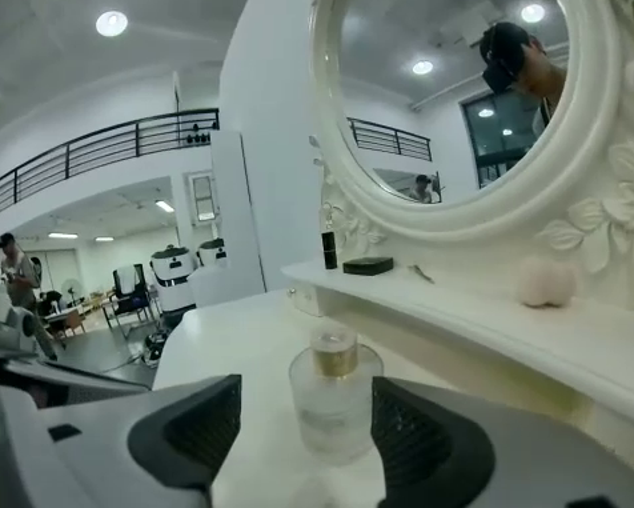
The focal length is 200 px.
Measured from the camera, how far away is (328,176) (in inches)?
18.41

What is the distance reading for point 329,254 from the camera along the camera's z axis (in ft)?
1.310

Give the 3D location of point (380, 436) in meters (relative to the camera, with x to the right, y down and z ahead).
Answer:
(0.030, 0.080, 0.067)

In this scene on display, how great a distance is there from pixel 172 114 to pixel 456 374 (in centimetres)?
485.6

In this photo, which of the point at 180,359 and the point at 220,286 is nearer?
the point at 180,359

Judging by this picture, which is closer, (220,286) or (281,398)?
(281,398)

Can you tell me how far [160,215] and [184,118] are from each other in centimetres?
216.0

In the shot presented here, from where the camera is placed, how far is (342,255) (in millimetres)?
443

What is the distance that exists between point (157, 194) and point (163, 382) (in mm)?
4501

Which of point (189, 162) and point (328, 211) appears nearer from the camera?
point (328, 211)

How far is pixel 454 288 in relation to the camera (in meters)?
0.204

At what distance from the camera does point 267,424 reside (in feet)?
0.485

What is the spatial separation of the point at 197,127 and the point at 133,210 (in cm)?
234.9

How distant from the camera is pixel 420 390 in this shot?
6.4cm

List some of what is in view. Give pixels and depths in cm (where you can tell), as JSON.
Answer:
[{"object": "pink ball", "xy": [548, 282]}, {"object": "ornate oval mirror", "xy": [470, 67]}, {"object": "container", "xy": [334, 395]}, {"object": "narrow shelf", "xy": [457, 312], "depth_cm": 14.8}]

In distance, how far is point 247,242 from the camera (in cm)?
158.0

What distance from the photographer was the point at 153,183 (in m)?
2.838

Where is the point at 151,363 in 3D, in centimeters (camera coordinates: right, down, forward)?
(-156.6, 100.5, 137.4)
